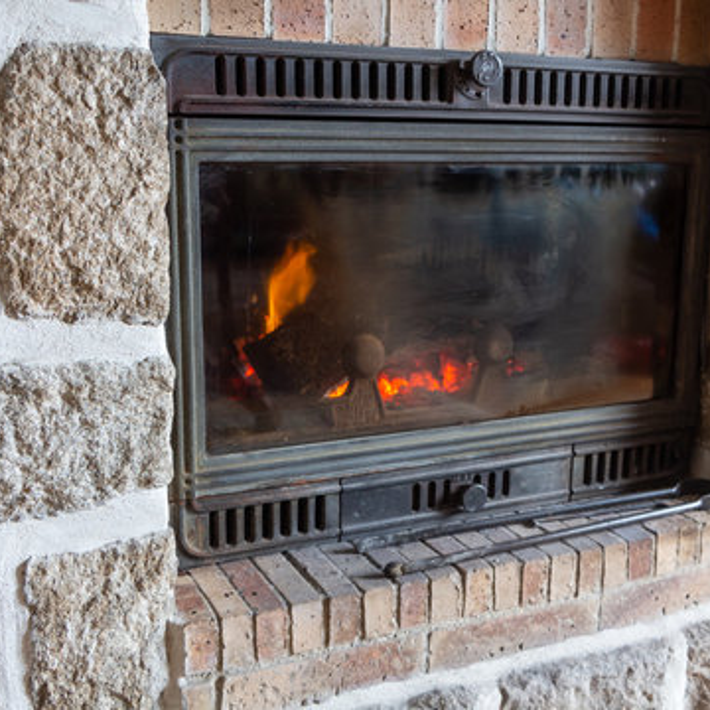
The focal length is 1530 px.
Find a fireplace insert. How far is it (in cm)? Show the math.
Location: (426, 284)
Edge pixels: (174, 352), (707, 210)
Span in pixels = sqrt((707 - 174)**2 + (352 - 210)**2) = 552 px
Actual span ~ 66.6 cm
Distance from the camera = focal length * actual span / span in pixels = 1530 * 66.6 / 552 = 184.6 cm
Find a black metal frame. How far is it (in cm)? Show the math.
Location: (423, 131)
Edge pixels: (324, 537), (501, 60)
Span in pixels = sqrt((501 - 324)**2 + (537 - 60)**2) = 509 px
Actual span ~ 60.4 cm
Distance from the camera = focal length * actual span / span in pixels = 1530 * 60.4 / 509 = 181.6 cm
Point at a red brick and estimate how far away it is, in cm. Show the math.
Location: (511, 634)
Edge pixels: (430, 653), (596, 612)
Span in pixels = sqrt((596 - 430)**2 + (653 - 612)**2) = 171 px
Actual span ~ 20.2 cm
Distance from the camera = focal length * actual span / span in pixels = 1530 * 20.2 / 171 = 180.7 cm
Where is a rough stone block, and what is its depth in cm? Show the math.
Location: (77, 184)
Edge pixels: (70, 46), (85, 318)
Span in pixels = sqrt((85 - 70)**2 + (318 - 46)**2) = 272 px
Actual span ~ 27.2 cm
Distance from the camera = focal length * actual span / span in pixels = 1530 * 27.2 / 272 = 153.0 cm
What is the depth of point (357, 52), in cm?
173.1
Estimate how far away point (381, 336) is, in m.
1.853
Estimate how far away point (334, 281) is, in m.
1.807
